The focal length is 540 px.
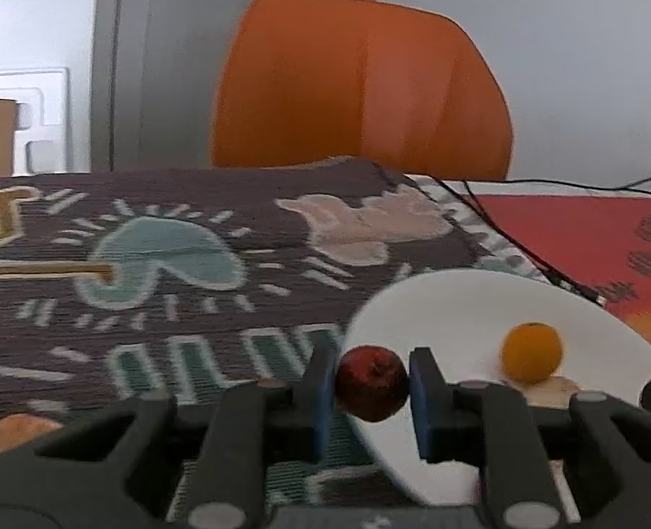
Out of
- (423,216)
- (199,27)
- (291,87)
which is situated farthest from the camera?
(199,27)

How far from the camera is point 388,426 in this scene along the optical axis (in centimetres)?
24.2

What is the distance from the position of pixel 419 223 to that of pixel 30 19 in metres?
1.442

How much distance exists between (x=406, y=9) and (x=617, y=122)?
17.78 inches

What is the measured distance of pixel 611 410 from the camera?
8.8cm

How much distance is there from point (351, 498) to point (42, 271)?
0.806 feet

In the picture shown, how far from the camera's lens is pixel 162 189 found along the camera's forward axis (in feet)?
1.481

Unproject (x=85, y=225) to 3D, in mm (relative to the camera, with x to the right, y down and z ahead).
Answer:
(-186, -27, 386)

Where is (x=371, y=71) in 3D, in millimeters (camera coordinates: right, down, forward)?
(68, -297, 789)

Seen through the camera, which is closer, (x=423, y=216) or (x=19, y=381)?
(x=19, y=381)

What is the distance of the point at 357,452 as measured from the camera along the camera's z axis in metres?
0.253

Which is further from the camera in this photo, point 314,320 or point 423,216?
point 423,216

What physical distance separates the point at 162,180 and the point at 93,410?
26.9 centimetres

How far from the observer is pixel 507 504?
63 millimetres

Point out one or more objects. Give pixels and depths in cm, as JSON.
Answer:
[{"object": "white plate", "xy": [454, 307], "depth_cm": 32.9}, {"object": "small dark red apple", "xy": [372, 383], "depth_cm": 12.6}, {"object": "patterned cloth", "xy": [56, 256], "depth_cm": 34.2}, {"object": "orange chair", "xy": [360, 90], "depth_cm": 79.2}]

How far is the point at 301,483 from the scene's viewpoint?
234 millimetres

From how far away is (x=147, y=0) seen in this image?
1399mm

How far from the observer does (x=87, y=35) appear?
1389 mm
